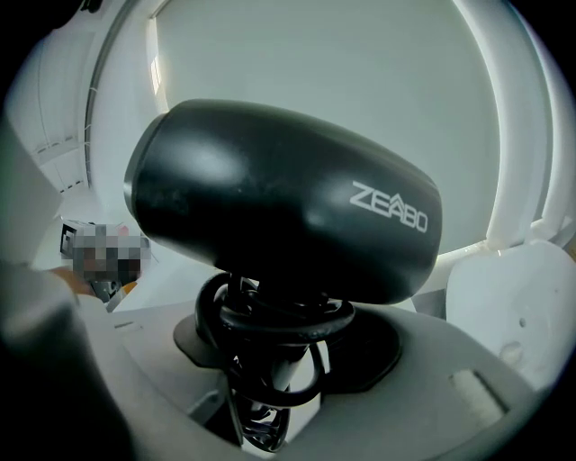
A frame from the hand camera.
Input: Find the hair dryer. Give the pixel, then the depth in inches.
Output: (278, 199), 2.1 in
